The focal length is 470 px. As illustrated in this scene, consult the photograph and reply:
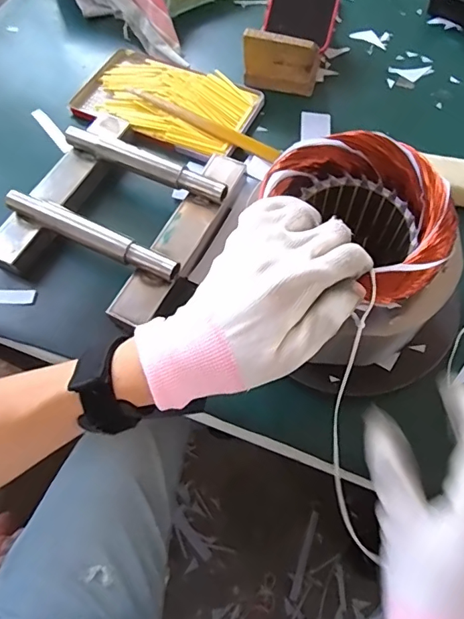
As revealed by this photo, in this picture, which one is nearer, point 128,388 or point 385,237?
point 128,388

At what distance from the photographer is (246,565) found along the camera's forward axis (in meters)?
0.999

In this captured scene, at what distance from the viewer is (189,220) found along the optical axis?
44.6cm

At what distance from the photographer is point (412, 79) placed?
538 mm

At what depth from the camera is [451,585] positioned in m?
0.229

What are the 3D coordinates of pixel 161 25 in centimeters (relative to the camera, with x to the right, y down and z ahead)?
(-8.7, -35.2, 55.8)

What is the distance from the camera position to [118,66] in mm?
558

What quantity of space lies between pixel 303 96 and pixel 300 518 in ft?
2.808

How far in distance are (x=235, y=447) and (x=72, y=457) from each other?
54.4 centimetres

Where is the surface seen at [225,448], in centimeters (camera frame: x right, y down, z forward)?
(-1.3, 30.2, 106.7)

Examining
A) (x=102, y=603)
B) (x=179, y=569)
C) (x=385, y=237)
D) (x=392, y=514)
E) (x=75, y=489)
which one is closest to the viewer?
(x=392, y=514)

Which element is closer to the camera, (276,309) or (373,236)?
(276,309)

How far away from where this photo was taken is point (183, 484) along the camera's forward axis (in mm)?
1028

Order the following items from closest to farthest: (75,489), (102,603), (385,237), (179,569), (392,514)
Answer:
(392,514) < (385,237) < (102,603) < (75,489) < (179,569)

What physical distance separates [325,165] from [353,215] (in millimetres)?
55

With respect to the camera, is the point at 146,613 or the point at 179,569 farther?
the point at 179,569

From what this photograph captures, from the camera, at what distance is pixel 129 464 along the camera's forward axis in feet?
1.846

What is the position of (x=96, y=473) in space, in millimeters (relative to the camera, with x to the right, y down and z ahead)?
(-152, 183, 556)

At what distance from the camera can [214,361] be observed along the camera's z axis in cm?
26.7

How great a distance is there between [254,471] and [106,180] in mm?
780

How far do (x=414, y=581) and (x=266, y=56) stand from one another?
0.500 meters

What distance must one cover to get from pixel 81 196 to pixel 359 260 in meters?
0.324

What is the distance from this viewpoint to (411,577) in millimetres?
243
